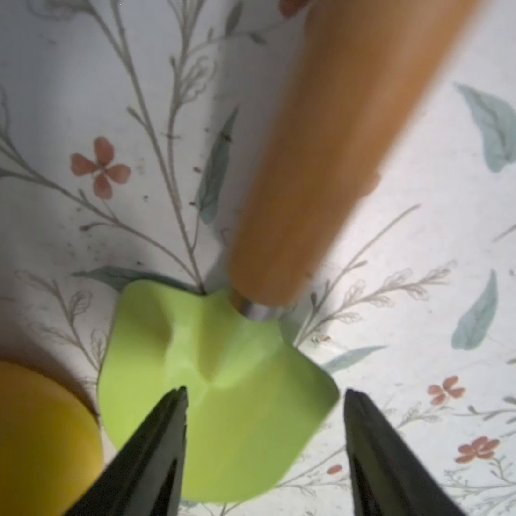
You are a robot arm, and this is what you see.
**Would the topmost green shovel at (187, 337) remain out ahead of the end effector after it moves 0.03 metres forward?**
No

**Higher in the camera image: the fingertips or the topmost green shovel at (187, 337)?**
The topmost green shovel at (187, 337)

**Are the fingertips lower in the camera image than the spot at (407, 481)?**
No

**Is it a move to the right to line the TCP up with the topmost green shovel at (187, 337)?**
No

